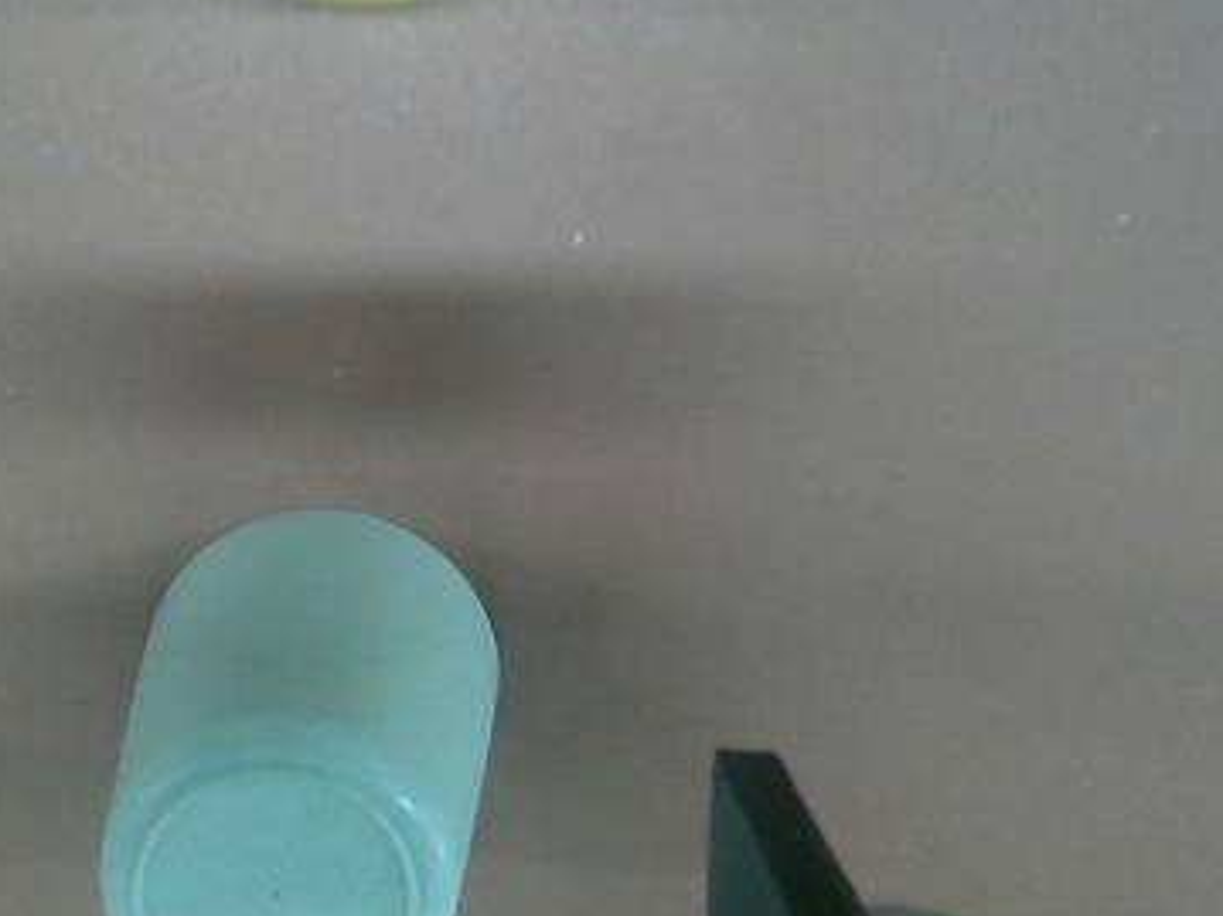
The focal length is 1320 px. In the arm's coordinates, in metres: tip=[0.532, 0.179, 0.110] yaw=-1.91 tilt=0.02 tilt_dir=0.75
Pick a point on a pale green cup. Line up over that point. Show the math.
Pale green cup: at (304, 815)
Going straight down, the gripper lands at: (374, 554)
Gap right in the image ≈ -0.008 m
Gap up in the image ≈ -0.023 m
Image right, in the arm's axes = (cos(yaw), sin(yaw)) = (cos(-1.91), sin(-1.91)) = (-0.333, -0.943)
Image up, in the arm's axes = (-sin(yaw), cos(yaw)) = (0.943, -0.333)
Move = gap right × image right + gap up × image up = -0.008 × (-0.333, -0.943) + (-0.023) × (0.943, -0.333) = (-0.019, 0.015) m
New position = tip + move = (0.532, 0.179) + (-0.019, 0.015) = (0.513, 0.194) m
Length of the move = √((-0.019)² + 0.015²) = 0.024 m
Lined up before the move (within 0.02 m)? 0.024 ≥ 0.02, so no
